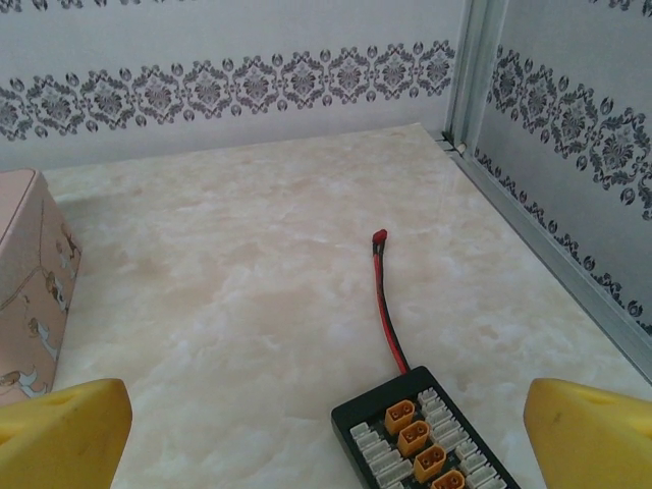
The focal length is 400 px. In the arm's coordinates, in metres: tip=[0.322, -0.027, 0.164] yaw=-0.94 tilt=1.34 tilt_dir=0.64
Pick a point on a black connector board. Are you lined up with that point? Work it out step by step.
Black connector board: pixel (383, 458)
Going straight down, the gripper lands: below the picture
Error right in the picture ≈ 0.023 m
Error up in the picture ≈ 0.043 m
Picture right, in the arm's axes = (cos(yaw), sin(yaw)) = (cos(-0.94), sin(-0.94)) = (0.590, -0.808)
Picture up, in the arm's axes = (-sin(yaw), cos(yaw)) = (0.808, 0.590)
Move = error right × picture right + error up × picture up = 0.023 × (0.590, -0.808) + 0.043 × (0.808, 0.590) = (0.048, 0.007) m
New position = tip + move = (0.322, -0.027) + (0.048, 0.007) = (0.370, -0.020) m
Distance to move = √(0.048² + 0.007²) = 0.049 m
Lined up (within 0.02 m)? 0.049 ≥ 0.02, so no
